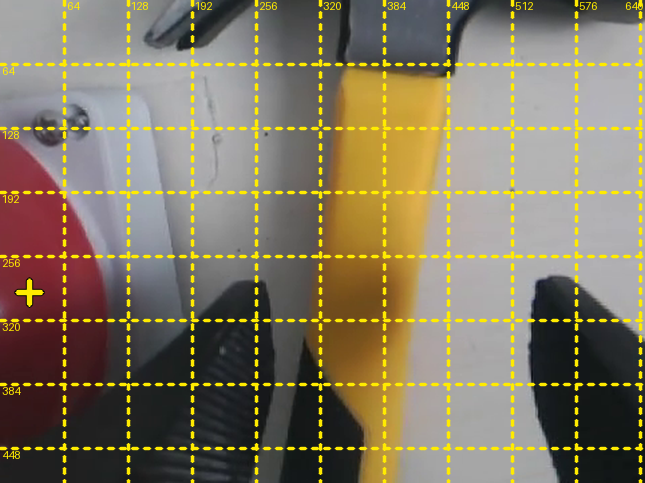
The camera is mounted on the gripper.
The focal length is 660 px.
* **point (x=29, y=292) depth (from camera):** 12.7 cm
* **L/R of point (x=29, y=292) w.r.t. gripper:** left
